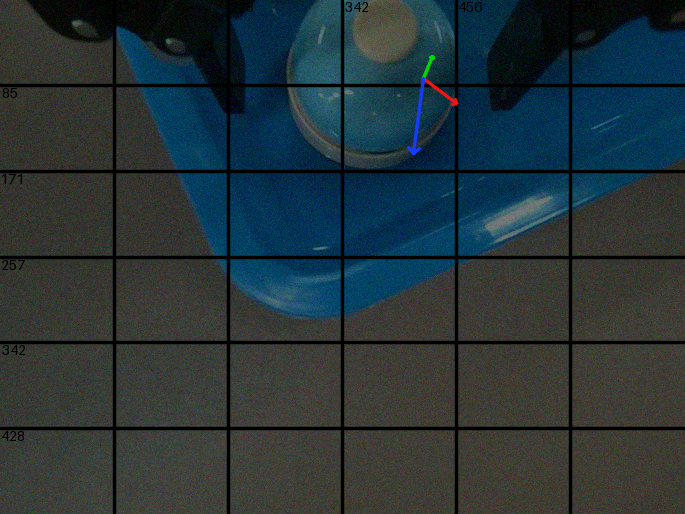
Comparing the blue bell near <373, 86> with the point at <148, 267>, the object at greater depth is the point at <148, 267>.
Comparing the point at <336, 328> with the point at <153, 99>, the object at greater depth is the point at <336, 328>.
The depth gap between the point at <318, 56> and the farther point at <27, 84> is 34mm.
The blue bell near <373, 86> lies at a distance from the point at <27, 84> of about 139mm.
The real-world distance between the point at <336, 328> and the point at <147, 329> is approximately 73mm.
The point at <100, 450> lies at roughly 154mm from the camera.
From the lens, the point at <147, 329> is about 158mm away.
